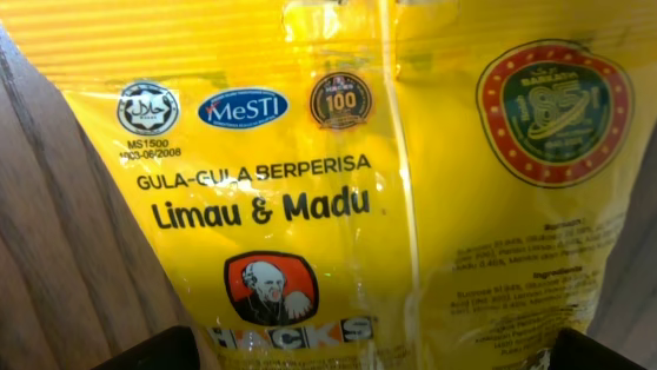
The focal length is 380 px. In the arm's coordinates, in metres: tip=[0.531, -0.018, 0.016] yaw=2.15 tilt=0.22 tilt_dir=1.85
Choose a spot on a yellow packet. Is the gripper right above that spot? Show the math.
Yellow packet: pixel (371, 153)
Spot straight below the gripper: (366, 348)
Error right in the image ≈ 0.001 m
Error up in the image ≈ 0.052 m
Image right, in the arm's axes = (cos(yaw), sin(yaw)) = (cos(2.15), sin(2.15)) = (-0.547, 0.837)
Image up, in the arm's axes = (-sin(yaw), cos(yaw)) = (-0.837, -0.547)
Move = error right * image right + error up * image up = 0.001 * (-0.547, 0.837) + 0.052 * (-0.837, -0.547) = (-0.044, -0.028) m
Goal = tip + move = (0.531, -0.018) + (-0.044, -0.028) = (0.487, -0.046) m
Length of the move = sqrt((-0.044)^2 + (-0.028)^2) = 0.052 m
Lined up (within 0.02 m)? 0.052 >= 0.02, so no
